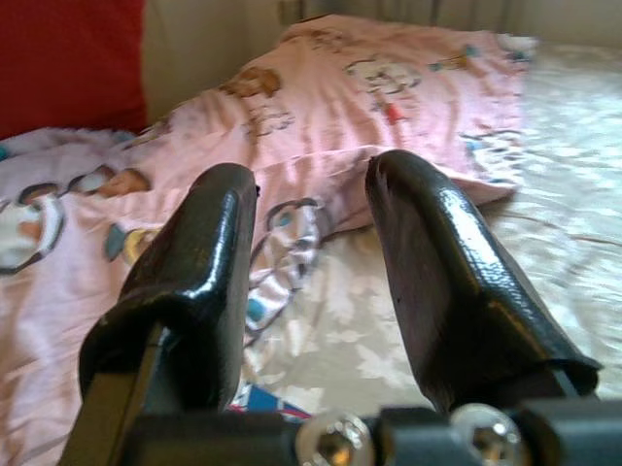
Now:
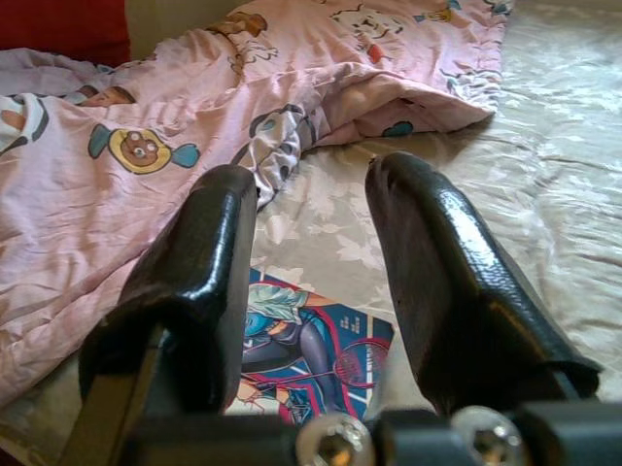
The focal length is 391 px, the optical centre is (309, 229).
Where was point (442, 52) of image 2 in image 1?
[461, 111]
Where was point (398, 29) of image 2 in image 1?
[414, 82]
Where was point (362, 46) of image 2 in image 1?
[377, 103]
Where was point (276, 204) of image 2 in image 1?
[293, 306]
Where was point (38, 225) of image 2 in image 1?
[54, 343]
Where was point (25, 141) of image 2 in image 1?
[41, 256]
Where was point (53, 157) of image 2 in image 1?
[69, 263]
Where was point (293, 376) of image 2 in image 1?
out of view
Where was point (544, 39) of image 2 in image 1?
[566, 86]
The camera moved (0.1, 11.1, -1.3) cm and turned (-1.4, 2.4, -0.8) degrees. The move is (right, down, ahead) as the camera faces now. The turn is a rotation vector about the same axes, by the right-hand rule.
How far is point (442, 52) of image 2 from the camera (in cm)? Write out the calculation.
In image 1: (461, 111)
Lens distortion: small
Without the rotation = (461, 111) rotated by (1.4, -2.4, 0.8) degrees = (445, 104)
Shift in y = 104 - 52 = 52 px
Pixels from centre = 104 - 229 = -125 px
Depth = (focal length · move down - pixels from centre · move ahead) / shift = (391 · 11.1 - (-125) · (-1.3)) / 52 = (4340.1 - 162.5) / 52 = 4177.6 / 52 = 80.3 cm
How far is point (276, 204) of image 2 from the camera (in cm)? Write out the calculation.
In image 1: (293, 306)
Lens distortion: small
Without the rotation = (293, 306) rotated by (1.4, -2.4, 0.8) degrees = (276, 296)
Shift in y = 296 - 204 = 92 px
Pixels from centre = 296 - 229 = 67 px
Depth = (focal length · move down - pixels from centre · move ahead) / shift = (391 · 11.1 - 67 · (-1.3)) / 92 = (4340.1 - (-87.1)) / 92 = 4427.2 / 92 = 48.1 cm
